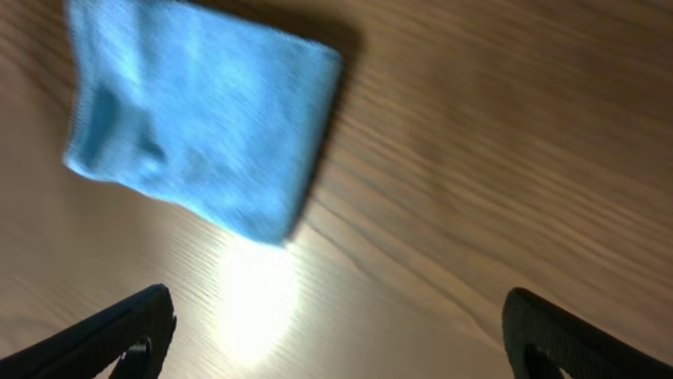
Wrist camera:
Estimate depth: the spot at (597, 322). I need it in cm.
20.2 cm, roughly.
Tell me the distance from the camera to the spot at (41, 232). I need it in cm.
Maybe 29.0 cm.
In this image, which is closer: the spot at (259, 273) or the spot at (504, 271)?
The spot at (504, 271) is nearer.
